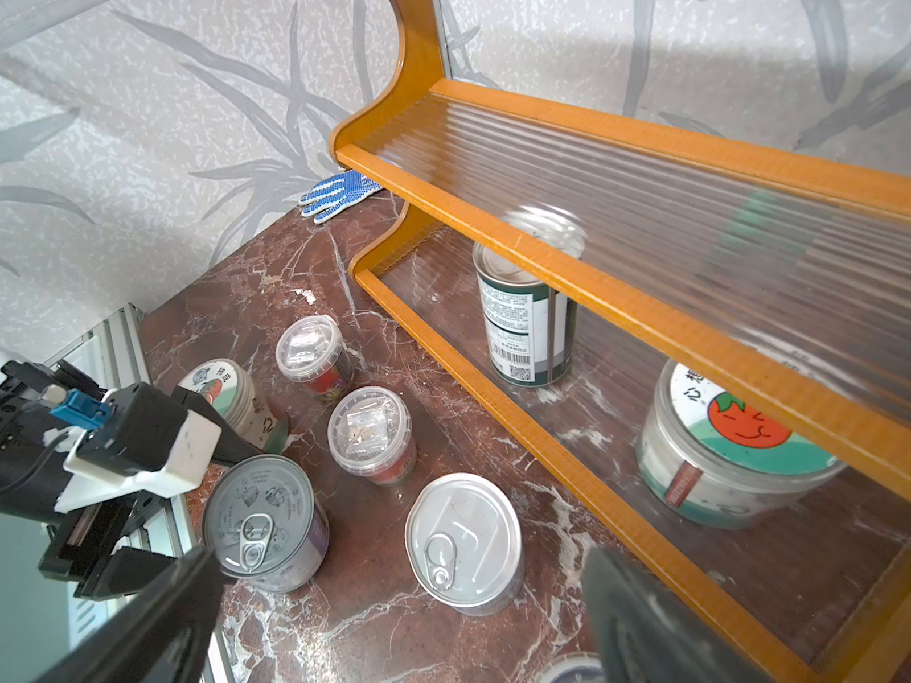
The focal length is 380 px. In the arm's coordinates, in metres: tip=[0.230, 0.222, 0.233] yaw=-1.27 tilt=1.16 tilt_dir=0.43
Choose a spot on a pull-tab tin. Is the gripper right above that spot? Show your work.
Pull-tab tin: at (264, 533)
Spot straight below the gripper: (499, 638)
Error right in the image ≈ -0.147 m
Error up in the image ≈ 0.054 m
Image right, in the arm's axes = (cos(yaw), sin(yaw)) = (cos(-1.27), sin(-1.27)) = (0.296, -0.955)
Image up, in the arm's axes = (-sin(yaw), cos(yaw)) = (0.955, 0.296)
Move = error right × image right + error up × image up = -0.147 × (0.296, -0.955) + 0.054 × (0.955, 0.296) = (0.008, 0.156) m
New position = tip + move = (0.230, 0.222) + (0.008, 0.156) = (0.238, 0.378) m
Length of the move = √(0.008² + 0.156²) = 0.156 m
Lined up (within 0.02 m)? 0.156 ≥ 0.02, so no
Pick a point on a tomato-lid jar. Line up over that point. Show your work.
Tomato-lid jar: at (737, 455)
Spot straight below the gripper: (499, 638)
Error right in the image ≈ 0.139 m
Error up in the image ≈ 0.062 m
Image right, in the arm's axes = (cos(yaw), sin(yaw)) = (cos(-1.27), sin(-1.27)) = (0.296, -0.955)
Image up, in the arm's axes = (-sin(yaw), cos(yaw)) = (0.955, 0.296)
Move = error right × image right + error up × image up = 0.139 × (0.296, -0.955) + 0.062 × (0.955, 0.296) = (0.100, -0.114) m
New position = tip + move = (0.230, 0.222) + (0.100, -0.114) = (0.330, 0.108) m
Length of the move = √(0.100² + (-0.114)²) = 0.152 m
Lined up already (within 0.02 m)? 0.152 ≥ 0.02, so no
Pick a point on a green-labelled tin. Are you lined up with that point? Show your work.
Green-labelled tin: at (526, 320)
Spot straight below the gripper: (499, 638)
Error right in the image ≈ 0.057 m
Error up in the image ≈ 0.169 m
Image right, in the arm's axes = (cos(yaw), sin(yaw)) = (cos(-1.27), sin(-1.27)) = (0.296, -0.955)
Image up, in the arm's axes = (-sin(yaw), cos(yaw)) = (0.955, 0.296)
Move = error right × image right + error up × image up = 0.057 × (0.296, -0.955) + 0.169 × (0.955, 0.296) = (0.178, -0.004) m
New position = tip + move = (0.230, 0.222) + (0.178, -0.004) = (0.408, 0.218) m
Length of the move = √(0.178² + (-0.004)²) = 0.178 m
Lined up (within 0.02 m)? 0.178 ≥ 0.02, so no
